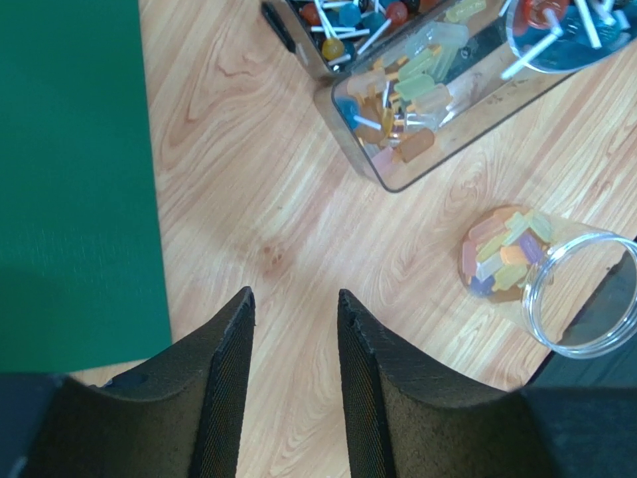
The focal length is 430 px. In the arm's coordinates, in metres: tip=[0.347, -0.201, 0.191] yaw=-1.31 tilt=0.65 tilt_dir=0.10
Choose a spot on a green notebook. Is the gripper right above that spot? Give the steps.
Green notebook: pixel (16, 277)
Spot straight below the gripper: (268, 211)
Error right in the picture ≈ -0.173 m
Error up in the picture ≈ -0.041 m
Picture right, in the arm's axes = (cos(yaw), sin(yaw)) = (cos(-1.31), sin(-1.31)) = (0.258, -0.966)
Picture up, in the arm's axes = (-sin(yaw), cos(yaw)) = (0.966, 0.258)
Move = error right · picture right + error up · picture up = -0.173 · (0.258, -0.966) + (-0.041) · (0.966, 0.258) = (-0.084, 0.157) m
Goal = tip + move = (0.347, -0.201) + (-0.084, 0.157) = (0.263, -0.044) m
Distance to move = √((-0.084)² + 0.157²) = 0.178 m
Lined up (within 0.02 m)? 0.178 ≥ 0.02, so no
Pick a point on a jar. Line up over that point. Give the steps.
Jar: pixel (541, 261)
Spot straight below the gripper: (268, 211)
Error right in the picture ≈ 0.170 m
Error up in the picture ≈ -0.019 m
Picture right, in the arm's axes = (cos(yaw), sin(yaw)) = (cos(-1.31), sin(-1.31)) = (0.258, -0.966)
Picture up, in the arm's axes = (-sin(yaw), cos(yaw)) = (0.966, 0.258)
Move = error right · picture right + error up · picture up = 0.170 · (0.258, -0.966) + (-0.019) · (0.966, 0.258) = (0.026, -0.169) m
Goal = tip + move = (0.347, -0.201) + (0.026, -0.169) = (0.373, -0.370) m
Distance to move = √(0.026² + (-0.169)²) = 0.171 m
Lined up before the move (within 0.02 m)? 0.171 ≥ 0.02, so no
